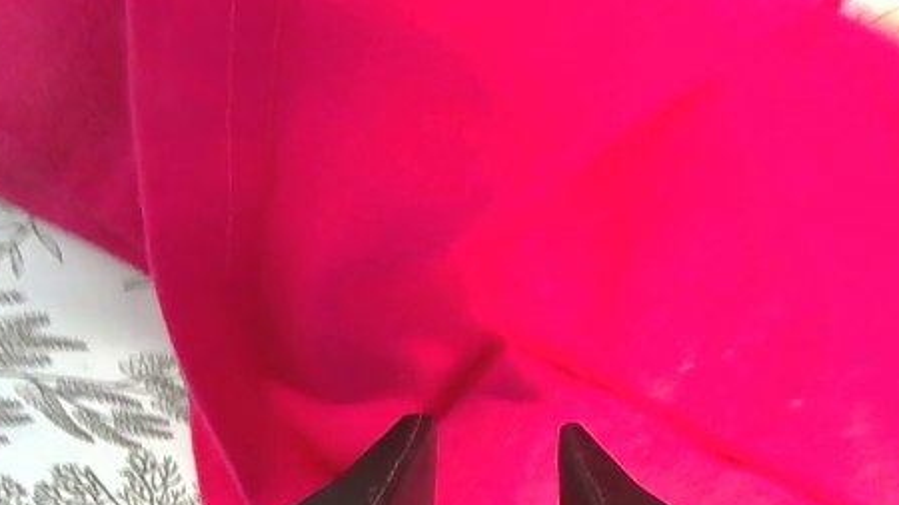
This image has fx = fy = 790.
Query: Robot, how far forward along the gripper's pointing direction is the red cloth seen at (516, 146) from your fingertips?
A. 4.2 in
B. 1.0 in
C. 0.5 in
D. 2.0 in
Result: B. 1.0 in
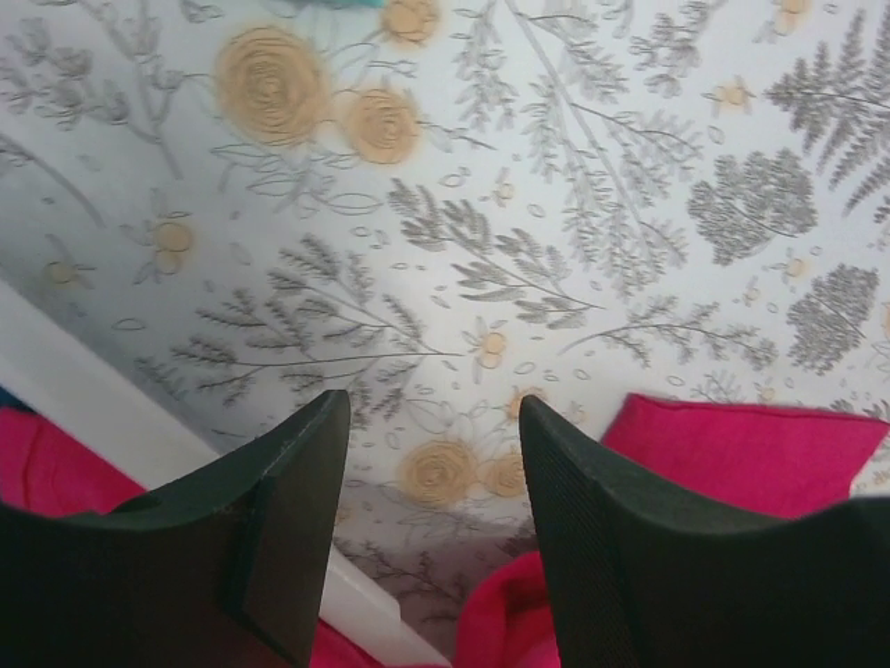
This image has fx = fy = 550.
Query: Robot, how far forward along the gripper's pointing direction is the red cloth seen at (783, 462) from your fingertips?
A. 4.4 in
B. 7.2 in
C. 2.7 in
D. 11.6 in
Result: C. 2.7 in
